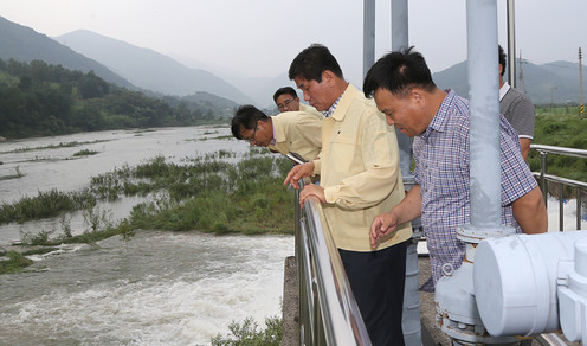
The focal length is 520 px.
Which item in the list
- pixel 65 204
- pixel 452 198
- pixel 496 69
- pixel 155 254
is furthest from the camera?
pixel 65 204

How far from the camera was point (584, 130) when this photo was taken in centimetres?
1971

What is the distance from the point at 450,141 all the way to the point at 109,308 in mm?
7767

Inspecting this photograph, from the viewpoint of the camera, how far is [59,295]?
9.12m

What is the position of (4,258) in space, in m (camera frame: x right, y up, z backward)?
(-6.55, -1.94, -12.09)

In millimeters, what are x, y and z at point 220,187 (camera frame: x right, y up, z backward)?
(-2695, -549, -19535)

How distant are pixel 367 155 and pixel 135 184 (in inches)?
896

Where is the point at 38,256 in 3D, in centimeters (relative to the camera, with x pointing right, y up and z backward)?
(-578, -189, -1208)

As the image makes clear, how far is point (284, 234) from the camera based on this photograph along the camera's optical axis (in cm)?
1222

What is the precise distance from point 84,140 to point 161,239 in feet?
196

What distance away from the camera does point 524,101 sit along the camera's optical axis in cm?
319

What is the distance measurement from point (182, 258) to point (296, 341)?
7430 millimetres

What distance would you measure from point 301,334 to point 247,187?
48.6ft

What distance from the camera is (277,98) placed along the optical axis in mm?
5494

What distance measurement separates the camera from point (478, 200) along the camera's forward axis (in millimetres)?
1345

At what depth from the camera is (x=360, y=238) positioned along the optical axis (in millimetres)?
2440

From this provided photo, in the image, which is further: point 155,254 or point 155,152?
point 155,152

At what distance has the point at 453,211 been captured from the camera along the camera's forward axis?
173 cm

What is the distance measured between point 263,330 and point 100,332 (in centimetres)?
240

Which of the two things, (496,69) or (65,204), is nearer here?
(496,69)

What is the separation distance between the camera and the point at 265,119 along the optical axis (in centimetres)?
361

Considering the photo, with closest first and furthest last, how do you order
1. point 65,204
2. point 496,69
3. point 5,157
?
point 496,69, point 65,204, point 5,157

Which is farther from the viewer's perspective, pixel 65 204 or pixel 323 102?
pixel 65 204
